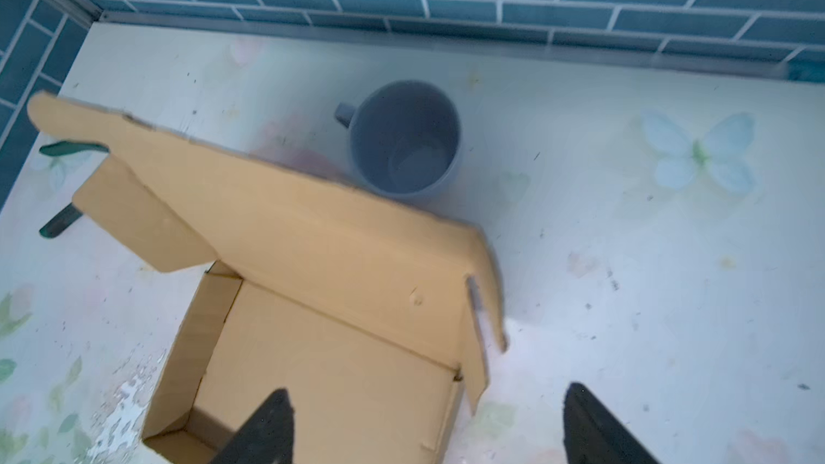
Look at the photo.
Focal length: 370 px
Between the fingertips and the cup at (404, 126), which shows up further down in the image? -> the fingertips
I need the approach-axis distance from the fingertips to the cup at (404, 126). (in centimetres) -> about 35.6cm
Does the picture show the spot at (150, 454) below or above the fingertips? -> below
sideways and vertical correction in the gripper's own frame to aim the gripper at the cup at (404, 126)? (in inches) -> left by 0.8in; down by 1.6in
